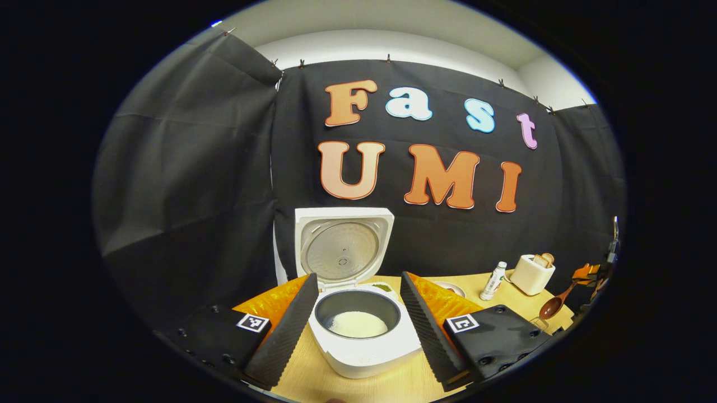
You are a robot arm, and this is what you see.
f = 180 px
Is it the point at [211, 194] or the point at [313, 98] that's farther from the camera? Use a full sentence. For the point at [211, 194] versus the point at [313, 98], the deeper object is the point at [313, 98].
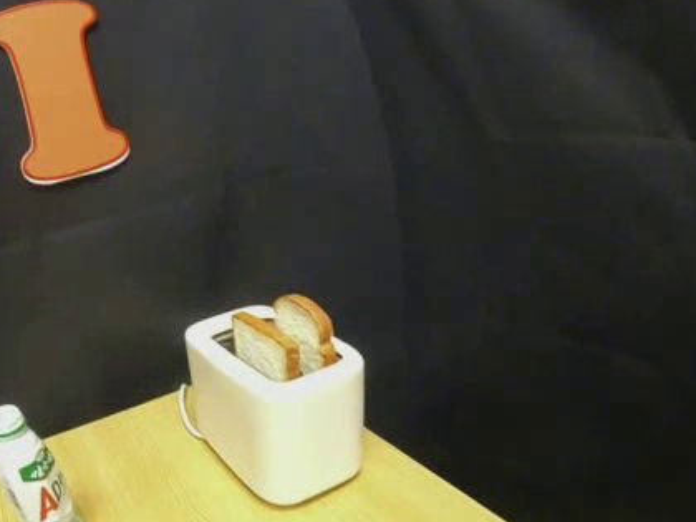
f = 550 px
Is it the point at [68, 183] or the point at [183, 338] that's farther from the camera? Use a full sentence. For the point at [68, 183] versus the point at [183, 338], the deeper object is the point at [183, 338].
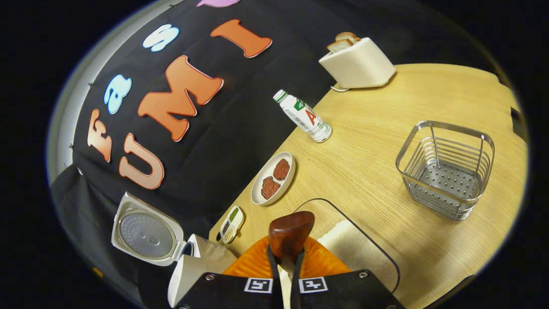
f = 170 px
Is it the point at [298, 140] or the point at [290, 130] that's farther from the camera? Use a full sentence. For the point at [298, 140] versus the point at [290, 130], the deeper object is the point at [290, 130].
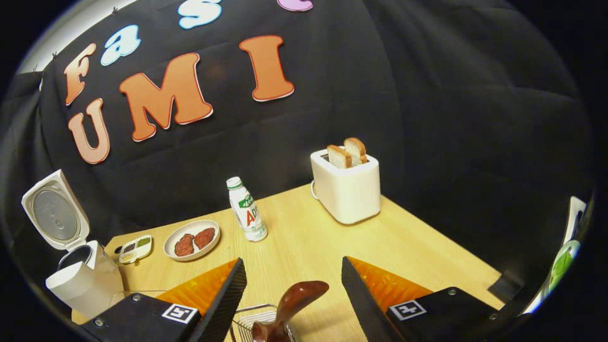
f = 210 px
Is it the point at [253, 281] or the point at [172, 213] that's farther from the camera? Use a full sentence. For the point at [253, 281] versus the point at [172, 213], the deeper object is the point at [172, 213].
